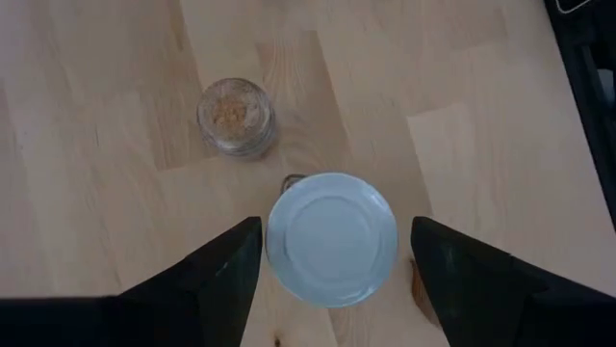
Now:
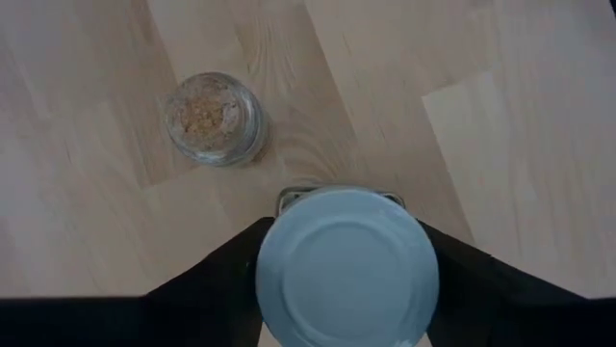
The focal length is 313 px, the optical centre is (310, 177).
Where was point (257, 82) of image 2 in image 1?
[270, 91]
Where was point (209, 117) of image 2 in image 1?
[234, 113]
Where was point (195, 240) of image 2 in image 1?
[201, 221]
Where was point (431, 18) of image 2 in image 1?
[420, 55]
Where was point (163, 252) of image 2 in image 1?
[170, 229]
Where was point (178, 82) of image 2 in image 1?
[204, 84]
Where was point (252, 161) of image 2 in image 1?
[260, 156]
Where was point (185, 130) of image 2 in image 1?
[213, 121]
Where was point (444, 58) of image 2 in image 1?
[427, 88]
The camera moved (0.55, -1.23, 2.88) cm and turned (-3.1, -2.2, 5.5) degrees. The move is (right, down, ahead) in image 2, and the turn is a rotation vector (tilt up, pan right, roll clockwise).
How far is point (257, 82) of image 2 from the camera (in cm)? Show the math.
In image 1: (270, 91)
Lens distortion: small
Corrected for the turn = (270, 91) rotated by (3.1, 2.2, -5.5) degrees = (273, 77)
Shift in x = 273 - 257 = 16 px
Pixels from centre = 273 - 310 = -37 px
Depth = (focal length × move right - pixels from centre × move ahead) / shift = (313 × 0.55 - (-37) × 2.88) / 16 = (172.15 - (-106.56)) / 16 = 278.71 / 16 = 17.4 cm
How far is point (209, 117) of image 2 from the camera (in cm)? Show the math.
In image 1: (234, 113)
Lens distortion: small
Corrected for the turn = (234, 113) rotated by (3.1, 2.2, -5.5) degrees = (239, 103)
Shift in x = 239 - 209 = 30 px
Pixels from centre = 239 - 310 = -71 px
Depth = (focal length × move right - pixels from centre × move ahead) / shift = (313 × 0.55 - (-71) × 2.88) / 30 = (172.15 - (-204.48)) / 30 = 376.63 / 30 = 12.6 cm
